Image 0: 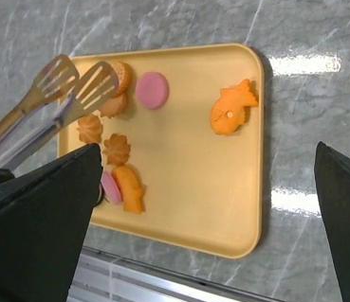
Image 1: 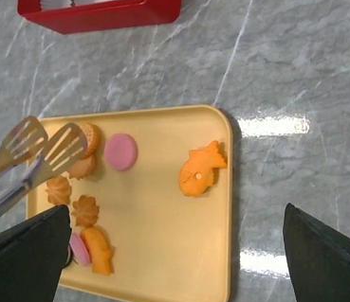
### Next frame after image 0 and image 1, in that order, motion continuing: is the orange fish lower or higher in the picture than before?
Lower

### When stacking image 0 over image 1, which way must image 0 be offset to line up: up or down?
Down

